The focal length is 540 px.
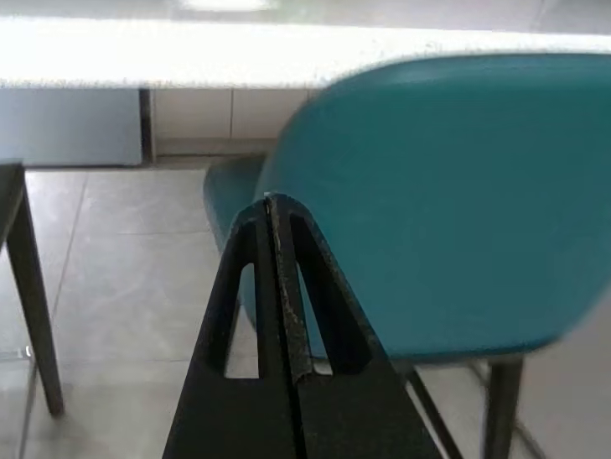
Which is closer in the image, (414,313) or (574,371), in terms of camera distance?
(414,313)

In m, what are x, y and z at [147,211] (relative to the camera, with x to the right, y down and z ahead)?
(-0.555, -0.063, 1.848)

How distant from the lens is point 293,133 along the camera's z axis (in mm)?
406

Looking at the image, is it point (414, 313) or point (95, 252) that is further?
point (95, 252)

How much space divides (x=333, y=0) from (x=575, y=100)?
0.215 meters

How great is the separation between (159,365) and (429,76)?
1050 millimetres

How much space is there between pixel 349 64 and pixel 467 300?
0.248 meters

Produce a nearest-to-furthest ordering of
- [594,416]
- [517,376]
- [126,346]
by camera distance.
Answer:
[517,376] → [594,416] → [126,346]

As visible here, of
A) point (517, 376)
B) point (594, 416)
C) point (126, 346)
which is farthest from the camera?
point (126, 346)

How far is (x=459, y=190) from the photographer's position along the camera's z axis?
0.430 m

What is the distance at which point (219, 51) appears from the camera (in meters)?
0.367

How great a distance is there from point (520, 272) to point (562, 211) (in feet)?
0.221

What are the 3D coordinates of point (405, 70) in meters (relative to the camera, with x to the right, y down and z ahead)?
(0.063, -0.104, 0.367)

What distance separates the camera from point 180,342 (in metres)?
1.311

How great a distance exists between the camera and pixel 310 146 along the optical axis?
0.400 meters

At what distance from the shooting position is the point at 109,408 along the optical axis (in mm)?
1105

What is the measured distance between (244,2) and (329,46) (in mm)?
115

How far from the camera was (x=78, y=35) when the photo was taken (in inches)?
13.25

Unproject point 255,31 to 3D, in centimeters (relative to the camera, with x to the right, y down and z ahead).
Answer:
(-3.5, -13.4, 36.7)

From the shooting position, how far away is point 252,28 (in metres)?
0.366

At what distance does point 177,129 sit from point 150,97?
0.188m

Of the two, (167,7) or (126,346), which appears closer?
(167,7)

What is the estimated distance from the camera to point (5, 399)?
1077 mm
